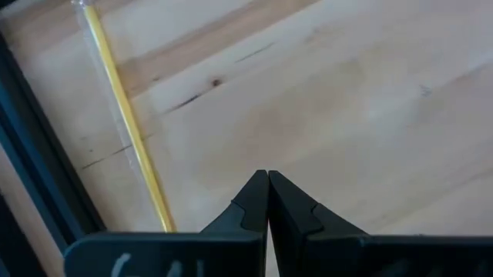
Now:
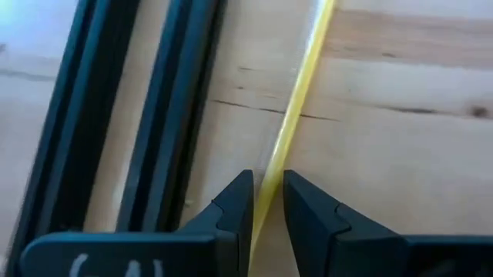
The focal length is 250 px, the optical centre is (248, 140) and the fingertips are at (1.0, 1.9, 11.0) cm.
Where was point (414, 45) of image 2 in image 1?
[163, 66]
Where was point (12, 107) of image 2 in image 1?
out of view
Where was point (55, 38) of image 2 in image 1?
out of view
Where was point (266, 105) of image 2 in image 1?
[115, 150]
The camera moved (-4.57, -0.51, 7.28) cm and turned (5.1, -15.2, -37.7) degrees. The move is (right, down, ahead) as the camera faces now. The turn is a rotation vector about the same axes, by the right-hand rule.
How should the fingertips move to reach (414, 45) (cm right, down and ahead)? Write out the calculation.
Same point in image 1: (163, 66)
Lens distortion: small
Corrected for the turn = (163, 66) rotated by (-5.1, 15.2, 37.7) degrees = (281, 76)
Shift in x = 281 - 414 = -133 px
Pixels from centre = 281 - 248 = 33 px
Depth = (focal length * move right - pixels from centre * move ahead) / shift = (250 * (-4.57) - 33 * 7.28) / (-133) = (-1142.5 - 240.24) / (-133) = -1382.74 / (-133) = 10.4 cm
Right of the camera = (x - centre x) * depth / focal length = (414 - 248) * 10.4 / 250 = 6.9 cm
Down from the camera = (y - centre y) * depth / focal length = (45 - 140) * 10.4 / 250 = -4.0 cm
From the fingertips = (right, down, depth) - fingertips = (6.9, -4.0, 10.4) - (1.0, 1.9, 11.0) = (5.9, -5.9, -0.6) cm
Would the fingertips close on that exact spot? no
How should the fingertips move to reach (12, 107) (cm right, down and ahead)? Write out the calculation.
Same point in image 1: out of view, so can't triangulate
Estimated depth ≈ 14.0 cm
Right of the camera ≈ -13.4 cm
Down from the camera ≈ -1.9 cm
From the fingertips = (right, down, depth) - fingertips = (-13.4, -1.9, 14.0) - (1.0, 1.9, 11.0) = (-14.4, -3.8, 3.0) cm
Would the fingertips close on that exact spot? no
